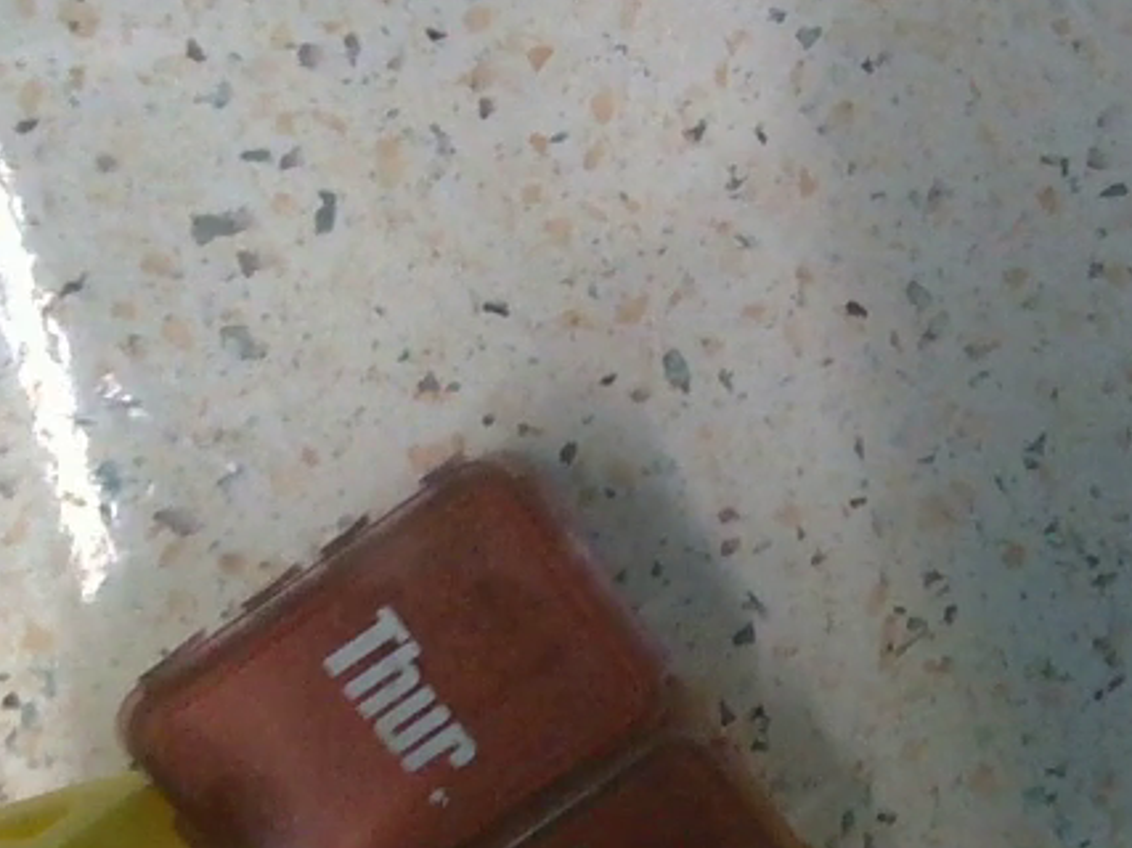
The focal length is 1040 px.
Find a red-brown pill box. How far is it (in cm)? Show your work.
Location: (425, 685)
Endpoints: (193, 841), (592, 569)
Size in the image = sqrt((592 - 193)^2 + (841 - 569)^2) = 483 px
Real size: about 4.2 cm
Depth = focal length * real size / size in the image = 1040 * 4.2 / 483 = 9.0 cm
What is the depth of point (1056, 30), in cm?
11.1
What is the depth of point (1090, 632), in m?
0.118
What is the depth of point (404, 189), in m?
0.103
